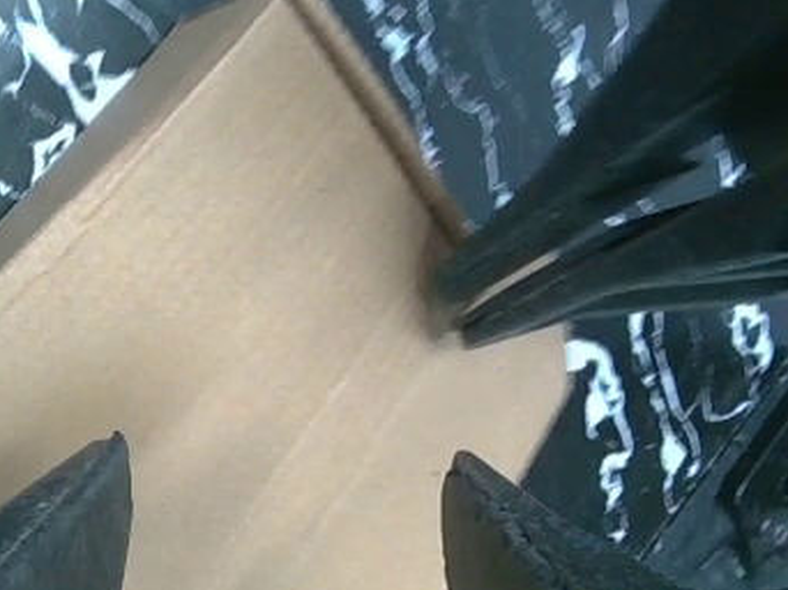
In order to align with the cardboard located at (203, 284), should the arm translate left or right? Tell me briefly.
That's left.
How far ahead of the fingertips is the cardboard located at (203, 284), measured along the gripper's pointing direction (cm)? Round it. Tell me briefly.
5 centimeters more.
